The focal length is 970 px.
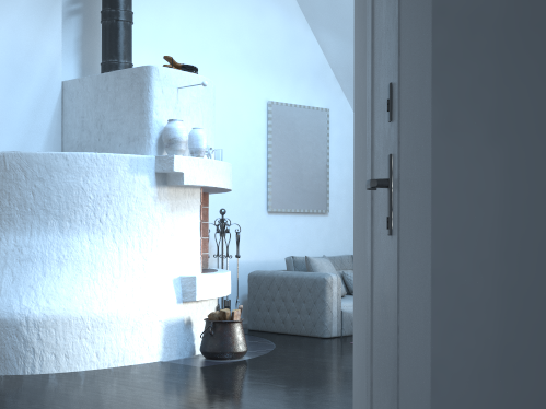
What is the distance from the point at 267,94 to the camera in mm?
10450

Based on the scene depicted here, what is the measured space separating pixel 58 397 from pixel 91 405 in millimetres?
350

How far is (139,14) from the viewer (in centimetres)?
925

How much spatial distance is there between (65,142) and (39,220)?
1.39 meters

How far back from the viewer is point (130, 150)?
771 cm

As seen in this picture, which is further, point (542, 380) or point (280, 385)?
point (280, 385)

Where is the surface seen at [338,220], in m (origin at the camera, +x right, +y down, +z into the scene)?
(0.76, 0.19, 11.24)

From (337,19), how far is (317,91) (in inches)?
33.5

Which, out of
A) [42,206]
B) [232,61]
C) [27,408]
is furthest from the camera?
[232,61]

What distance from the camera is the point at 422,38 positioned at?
201cm

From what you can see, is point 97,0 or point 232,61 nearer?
point 97,0

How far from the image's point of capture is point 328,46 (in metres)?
11.0

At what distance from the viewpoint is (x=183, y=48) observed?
9627 millimetres

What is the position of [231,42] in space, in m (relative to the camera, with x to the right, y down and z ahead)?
(-0.43, -1.68, 10.09)

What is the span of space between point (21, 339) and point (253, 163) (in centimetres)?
414

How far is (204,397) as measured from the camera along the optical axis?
580cm

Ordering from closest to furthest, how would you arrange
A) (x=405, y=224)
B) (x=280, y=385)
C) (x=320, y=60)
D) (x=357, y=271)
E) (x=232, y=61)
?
(x=405, y=224), (x=357, y=271), (x=280, y=385), (x=232, y=61), (x=320, y=60)

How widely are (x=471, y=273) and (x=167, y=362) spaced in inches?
228

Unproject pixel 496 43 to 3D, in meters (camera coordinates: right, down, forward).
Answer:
(0.41, -0.29, 1.79)

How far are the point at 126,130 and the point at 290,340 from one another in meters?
2.57

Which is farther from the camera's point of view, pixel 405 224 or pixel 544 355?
pixel 405 224

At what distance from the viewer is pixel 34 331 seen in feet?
22.1

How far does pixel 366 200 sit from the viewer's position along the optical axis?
11.6ft
